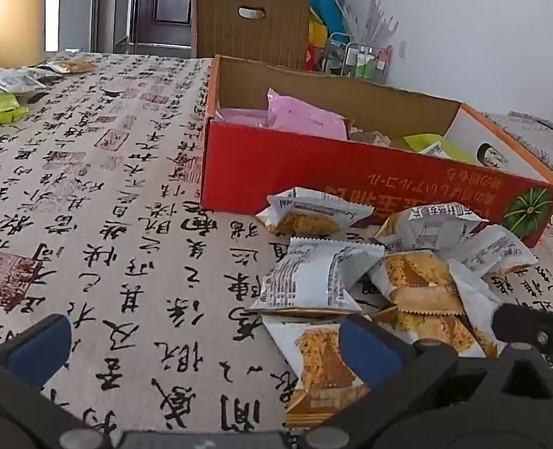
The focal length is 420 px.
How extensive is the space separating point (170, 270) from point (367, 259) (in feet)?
0.38

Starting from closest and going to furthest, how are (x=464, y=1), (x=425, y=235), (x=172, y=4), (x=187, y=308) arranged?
(x=187, y=308)
(x=425, y=235)
(x=464, y=1)
(x=172, y=4)

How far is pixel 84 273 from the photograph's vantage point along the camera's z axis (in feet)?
0.73

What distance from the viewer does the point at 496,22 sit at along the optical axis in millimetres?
1198

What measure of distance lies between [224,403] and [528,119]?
976 millimetres

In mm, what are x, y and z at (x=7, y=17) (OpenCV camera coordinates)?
(-400, -322, 491)

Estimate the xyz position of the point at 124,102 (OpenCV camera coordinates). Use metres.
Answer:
(-0.181, -0.148, 0.470)

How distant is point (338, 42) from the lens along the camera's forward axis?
2.23 meters

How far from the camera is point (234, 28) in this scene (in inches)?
46.16

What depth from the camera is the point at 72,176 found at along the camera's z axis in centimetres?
30.8

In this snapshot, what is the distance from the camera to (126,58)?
677 mm

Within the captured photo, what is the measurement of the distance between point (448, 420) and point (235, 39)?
50.36 inches

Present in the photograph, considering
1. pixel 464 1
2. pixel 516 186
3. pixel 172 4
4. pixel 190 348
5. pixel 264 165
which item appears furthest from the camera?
pixel 172 4

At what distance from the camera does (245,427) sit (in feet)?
0.54

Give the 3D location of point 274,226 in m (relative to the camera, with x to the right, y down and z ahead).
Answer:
(-0.001, 0.001, 0.283)

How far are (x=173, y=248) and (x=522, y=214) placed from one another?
11.70 inches

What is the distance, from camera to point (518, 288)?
0.30 m

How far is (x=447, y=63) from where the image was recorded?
5.057 feet

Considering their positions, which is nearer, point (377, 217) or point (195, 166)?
point (377, 217)

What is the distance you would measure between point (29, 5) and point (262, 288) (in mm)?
598

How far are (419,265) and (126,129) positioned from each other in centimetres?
30.8

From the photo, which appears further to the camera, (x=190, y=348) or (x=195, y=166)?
(x=195, y=166)

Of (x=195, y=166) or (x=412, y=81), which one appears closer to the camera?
(x=195, y=166)
